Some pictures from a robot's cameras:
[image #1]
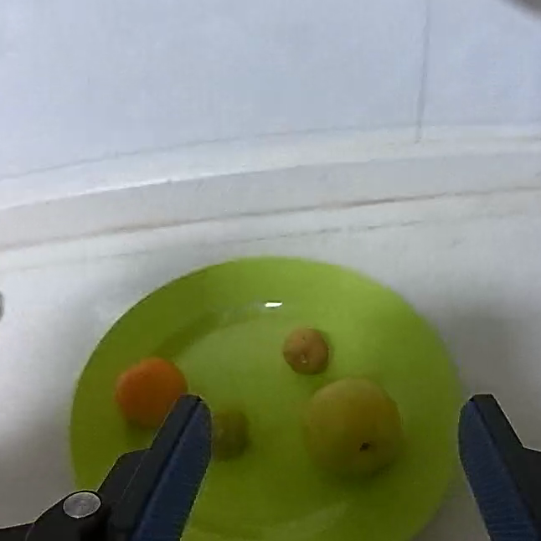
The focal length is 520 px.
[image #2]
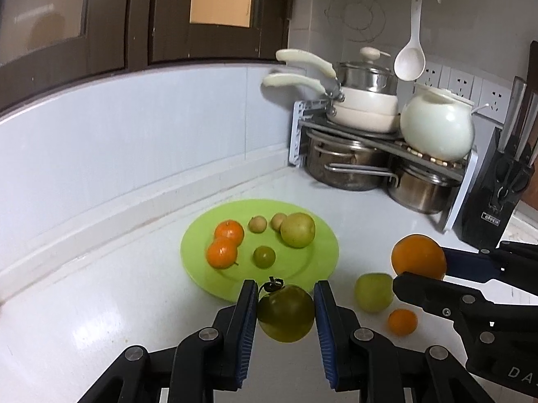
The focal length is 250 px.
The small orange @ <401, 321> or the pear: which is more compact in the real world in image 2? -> the small orange
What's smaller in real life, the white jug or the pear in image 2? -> the pear
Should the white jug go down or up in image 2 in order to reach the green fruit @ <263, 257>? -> down
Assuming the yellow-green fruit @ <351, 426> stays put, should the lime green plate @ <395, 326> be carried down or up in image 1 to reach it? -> down
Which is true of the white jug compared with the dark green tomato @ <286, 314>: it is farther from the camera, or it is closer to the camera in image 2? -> farther
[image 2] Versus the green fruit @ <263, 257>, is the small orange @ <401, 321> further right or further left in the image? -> right
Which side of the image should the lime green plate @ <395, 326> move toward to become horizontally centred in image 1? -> left
